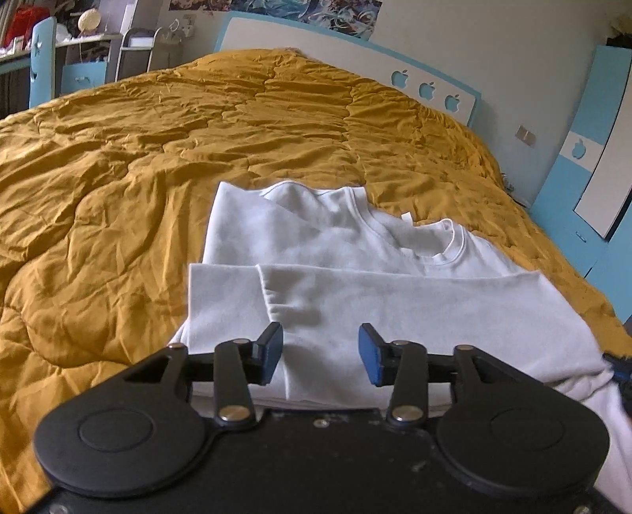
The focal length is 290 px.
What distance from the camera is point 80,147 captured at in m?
0.287

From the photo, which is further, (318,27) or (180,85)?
(318,27)

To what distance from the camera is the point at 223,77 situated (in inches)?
36.83

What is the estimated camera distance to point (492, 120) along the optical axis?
1.494m

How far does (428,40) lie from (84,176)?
5.784ft

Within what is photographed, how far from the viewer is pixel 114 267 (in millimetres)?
193

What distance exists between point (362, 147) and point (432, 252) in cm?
52.2

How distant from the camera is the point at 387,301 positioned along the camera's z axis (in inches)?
9.03

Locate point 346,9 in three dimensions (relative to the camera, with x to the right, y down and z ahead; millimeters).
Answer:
(133, -1359, 1193)

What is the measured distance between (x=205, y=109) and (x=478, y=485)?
82.1 centimetres

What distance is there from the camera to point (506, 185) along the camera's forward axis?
4.372 feet

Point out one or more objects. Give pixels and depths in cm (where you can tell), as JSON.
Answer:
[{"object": "blue chair", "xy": [42, 59]}, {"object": "white T-shirt", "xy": [356, 277], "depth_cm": 23.8}, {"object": "blue cabinet", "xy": [585, 166]}, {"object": "mustard quilt", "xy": [119, 178], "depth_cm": 27.2}]

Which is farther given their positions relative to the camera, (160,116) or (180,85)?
(180,85)

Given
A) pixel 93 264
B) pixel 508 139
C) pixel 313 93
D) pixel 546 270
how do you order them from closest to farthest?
pixel 93 264, pixel 546 270, pixel 313 93, pixel 508 139

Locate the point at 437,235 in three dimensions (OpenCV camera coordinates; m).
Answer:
(0.154, -0.028, 0.375)

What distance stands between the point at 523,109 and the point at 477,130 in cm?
41.1

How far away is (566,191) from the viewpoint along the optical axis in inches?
57.50

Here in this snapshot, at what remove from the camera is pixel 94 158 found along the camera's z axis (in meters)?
0.270
